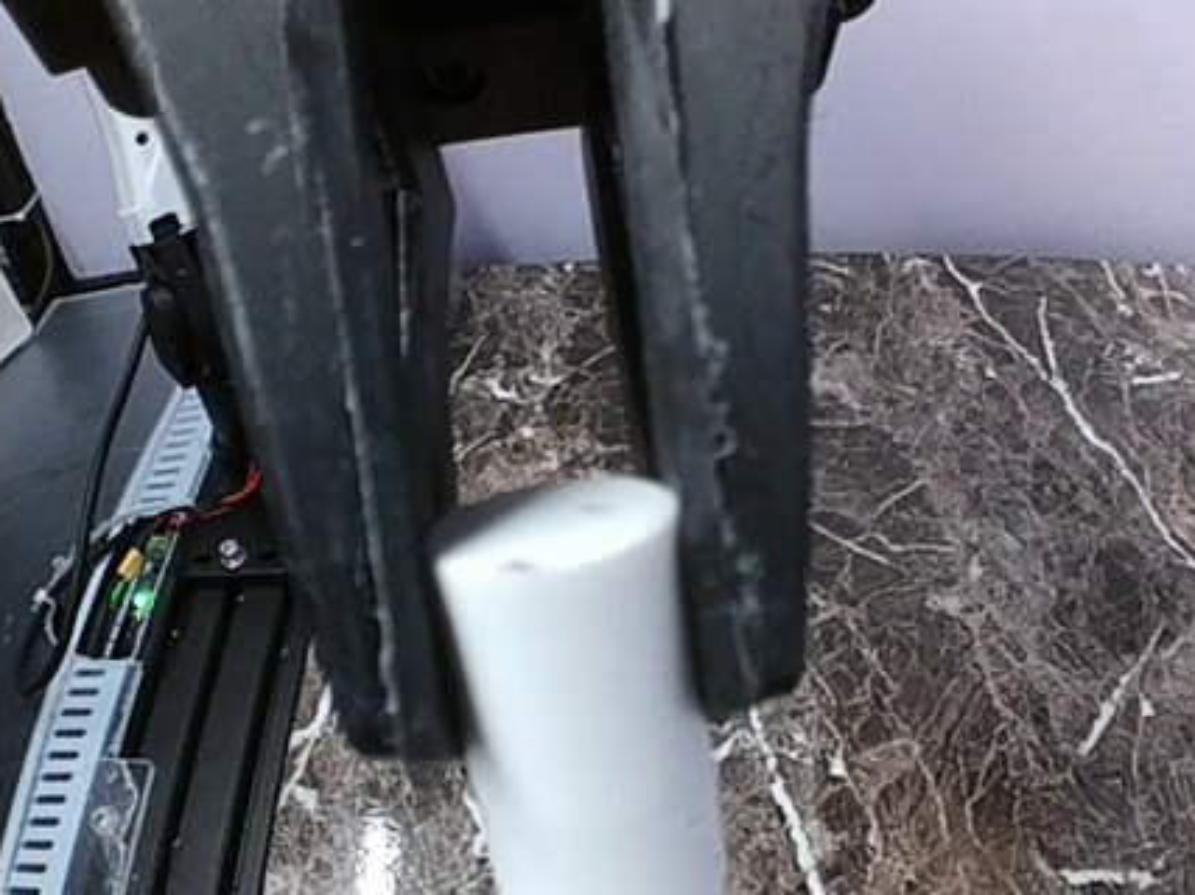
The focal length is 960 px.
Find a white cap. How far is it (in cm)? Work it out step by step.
Position in the image: (586, 736)
Edges: (469, 751), (704, 718)
Apparent span = sqrt((704 - 469)^2 + (751 - 718)^2) = 237 px
Physical span: about 1.4 cm
Distance = focal length * physical span / apparent span = 960 * 1.4 / 237 = 5.7 cm
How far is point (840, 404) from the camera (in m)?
0.49
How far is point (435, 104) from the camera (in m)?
0.10
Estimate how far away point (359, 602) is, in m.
0.05
